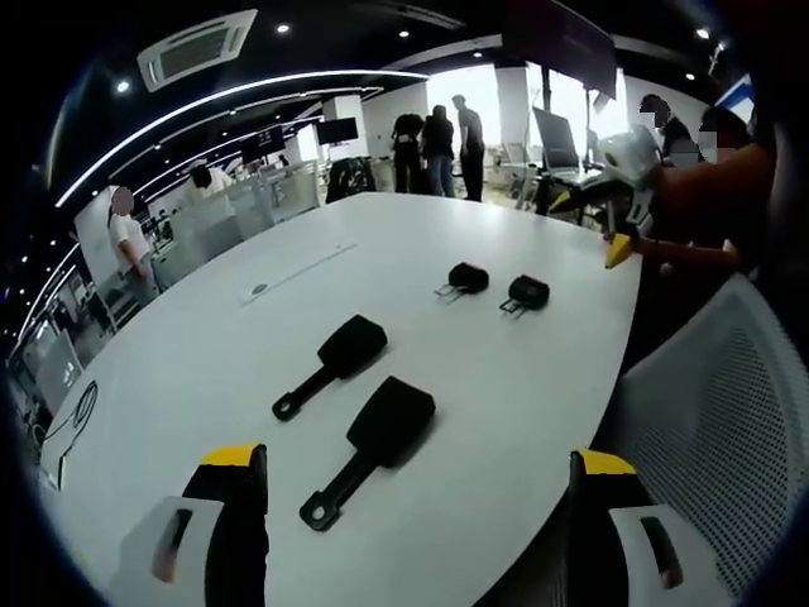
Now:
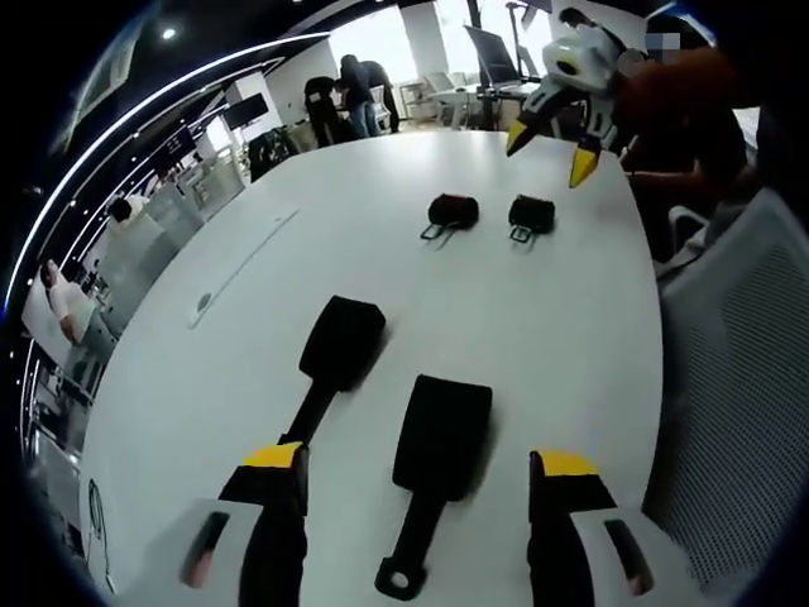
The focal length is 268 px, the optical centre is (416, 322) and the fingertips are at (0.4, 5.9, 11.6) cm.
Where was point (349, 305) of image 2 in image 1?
[365, 323]
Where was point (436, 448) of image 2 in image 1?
[382, 422]
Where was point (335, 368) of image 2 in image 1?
[341, 361]
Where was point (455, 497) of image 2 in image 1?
[386, 464]
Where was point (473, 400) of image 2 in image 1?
[417, 400]
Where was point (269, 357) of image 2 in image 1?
[298, 343]
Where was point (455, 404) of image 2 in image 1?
[405, 399]
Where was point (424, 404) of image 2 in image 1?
[385, 393]
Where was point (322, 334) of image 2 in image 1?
[340, 337]
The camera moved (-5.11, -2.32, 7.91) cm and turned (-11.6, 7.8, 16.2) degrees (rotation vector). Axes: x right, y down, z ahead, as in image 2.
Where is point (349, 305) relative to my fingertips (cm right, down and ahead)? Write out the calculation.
Match in image 1: (365, 323)
Lens distortion: small
Without the rotation = (365, 323) rotated by (11.6, -7.8, -16.2) degrees = (320, 288)
Parallax in x = 320 - 349 = -29 px
Pixels from centre = 320 - 416 = -96 px
Depth = (focal length × move right - pixels from centre × move ahead) / parallax = (268 × (-5.11) - (-96) × 7.91) / (-29) = (-1369.48 - (-759.36)) / (-29) = -610.12 / (-29) = 21.0 cm
Right of the camera = (x - centre x) × depth / focal length = (349 - 416) × 21.0 / 268 = -5.2 cm
Down from the camera = (y - centre y) × depth / focal length = (305 - 322) × 21.0 / 268 = -1.3 cm
From the fingertips = (right, down, depth) - fingertips = (-5.2, -1.3, 21.0) - (0.4, 5.9, 11.6) = (-5.6, -7.2, 9.4) cm
Between the fingers? no
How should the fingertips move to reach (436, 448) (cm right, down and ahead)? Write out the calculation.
Match in image 1: (382, 422)
Lens distortion: small
Without the rotation = (382, 422) rotated by (11.6, -7.8, -16.2) degrees = (369, 376)
Parallax in y = 376 - 448 = -72 px
Pixels from centre = 376 - 322 = 54 px
Depth = (focal length × move down - pixels from centre × move ahead) / parallax = (268 × (-2.32) - 54 × 7.91) / (-72) = (-621.76 - 427.14) / (-72) = -1048.9 / (-72) = 14.6 cm
Right of the camera ≈ 1.2 cm
Down from the camera ≈ 7.5 cm
From the fingertips = (right, down, depth) - fingertips = (1.2, 7.5, 14.6) - (0.4, 5.9, 11.6) = (0.8, 1.6, 3.0) cm
Between the fingers? no
